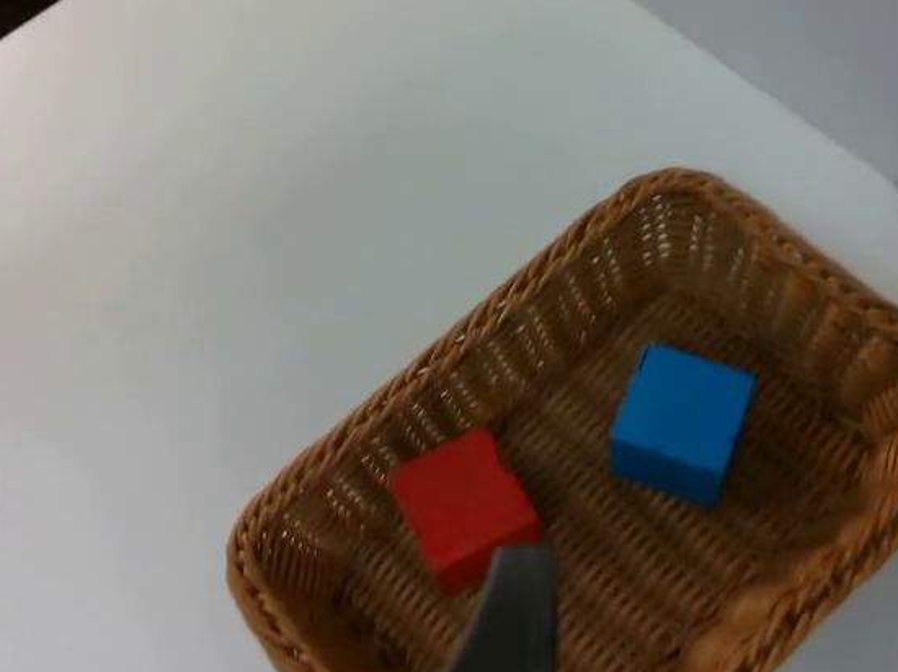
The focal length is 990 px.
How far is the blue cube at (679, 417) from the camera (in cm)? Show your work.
Real size ≈ 6.4 cm
Endpoints: (656, 488), (699, 358)
Size in the image = √((699 − 656)² + (488 − 358)²) = 137 px
Distance = focal length × real size ÷ size in the image = 990 × 6.4 ÷ 137 = 46.2 cm
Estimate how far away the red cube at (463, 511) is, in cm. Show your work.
Real size ≈ 4.8 cm
Endpoints: (416, 535), (518, 484)
Size in the image = √((518 − 416)² + (535 − 484)²) = 114 px
Distance = focal length × real size ÷ size in the image = 990 × 4.8 ÷ 114 = 41.7 cm
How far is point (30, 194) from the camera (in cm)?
60.2
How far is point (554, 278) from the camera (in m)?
0.465
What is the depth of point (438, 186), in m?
0.571
